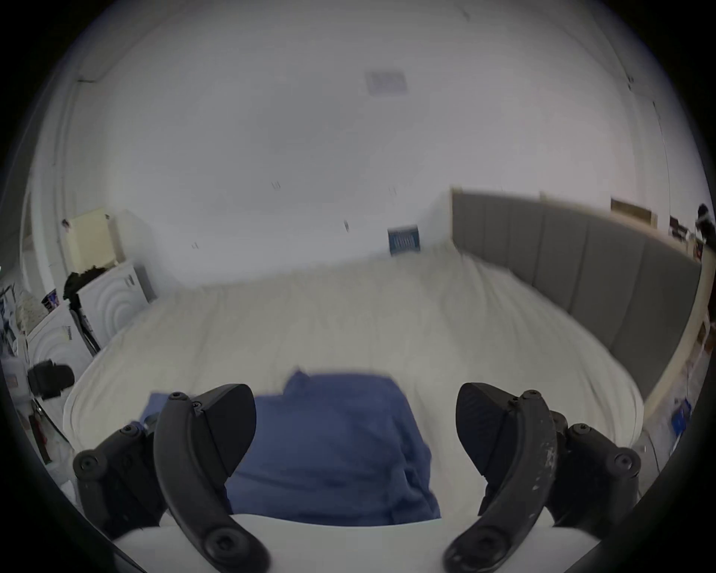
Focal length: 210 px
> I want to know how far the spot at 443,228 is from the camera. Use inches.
45.5 in
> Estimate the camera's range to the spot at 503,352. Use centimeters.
38.5 cm
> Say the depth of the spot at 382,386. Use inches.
14.4 in
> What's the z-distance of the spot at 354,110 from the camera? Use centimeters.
85.7 cm
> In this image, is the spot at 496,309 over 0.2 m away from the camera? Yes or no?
Yes
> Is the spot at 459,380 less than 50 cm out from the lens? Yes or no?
Yes
